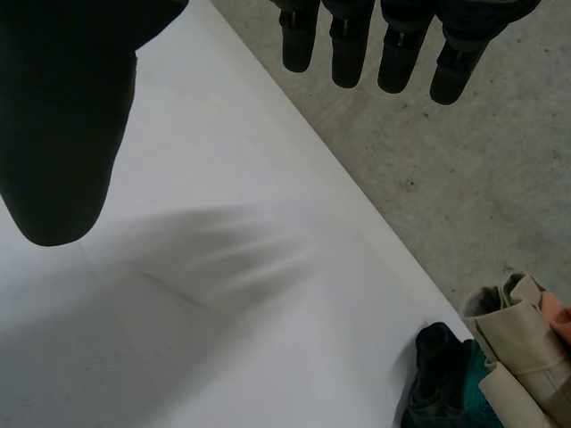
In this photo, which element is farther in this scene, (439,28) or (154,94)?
(439,28)

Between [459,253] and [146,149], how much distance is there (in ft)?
1.727

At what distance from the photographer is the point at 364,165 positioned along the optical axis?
25.86 inches

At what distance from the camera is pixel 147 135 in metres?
0.276

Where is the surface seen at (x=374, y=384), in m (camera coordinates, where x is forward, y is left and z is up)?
(0.274, -0.072, -0.137)

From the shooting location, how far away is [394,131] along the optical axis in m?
0.625

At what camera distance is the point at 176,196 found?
9.94 inches

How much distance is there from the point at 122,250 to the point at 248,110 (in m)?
0.335

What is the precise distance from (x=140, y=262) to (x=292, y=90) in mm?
601

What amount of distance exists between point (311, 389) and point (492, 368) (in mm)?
115

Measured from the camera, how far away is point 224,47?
60.6cm

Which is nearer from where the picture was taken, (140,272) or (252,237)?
(140,272)

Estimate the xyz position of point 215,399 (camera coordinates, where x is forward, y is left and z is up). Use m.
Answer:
(0.174, 0.033, -0.094)

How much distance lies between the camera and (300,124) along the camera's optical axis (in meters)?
0.649

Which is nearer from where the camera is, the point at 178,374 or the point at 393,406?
the point at 178,374

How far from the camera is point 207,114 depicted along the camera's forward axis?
14.79 inches

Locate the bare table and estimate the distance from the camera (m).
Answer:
(196, 294), 0.209 m

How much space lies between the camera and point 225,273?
0.238m
